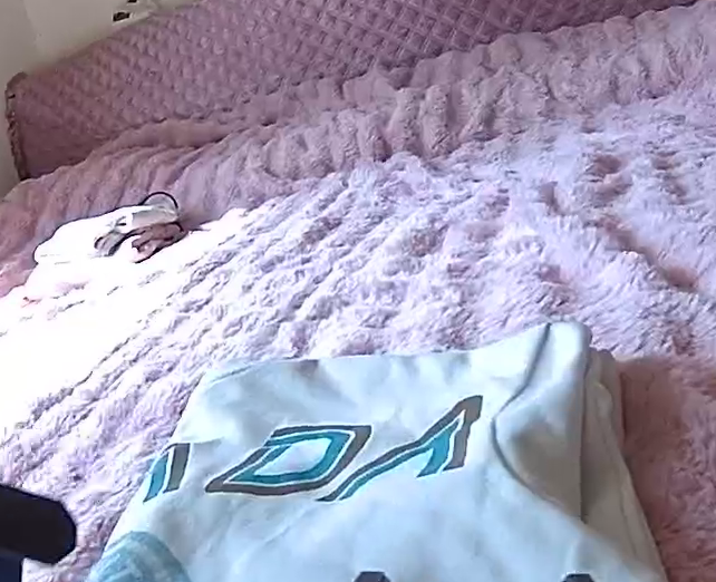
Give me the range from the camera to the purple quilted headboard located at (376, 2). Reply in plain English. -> Along the camera's viewing axis, the purple quilted headboard located at (376, 2) is 198.4 centimetres out.
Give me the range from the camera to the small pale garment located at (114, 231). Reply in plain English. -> Along the camera's viewing axis, the small pale garment located at (114, 231) is 148.0 centimetres out.
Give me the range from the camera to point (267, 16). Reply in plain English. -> Along the camera's viewing axis, point (267, 16) is 208.6 centimetres out.
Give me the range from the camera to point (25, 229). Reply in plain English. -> Along the camera's viewing axis, point (25, 229) is 179.5 centimetres out.
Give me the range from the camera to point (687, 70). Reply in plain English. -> Along the camera's viewing axis, point (687, 70) is 138.6 centimetres out.
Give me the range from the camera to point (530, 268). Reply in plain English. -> Along the camera's viewing axis, point (530, 268) is 60.7 centimetres out.
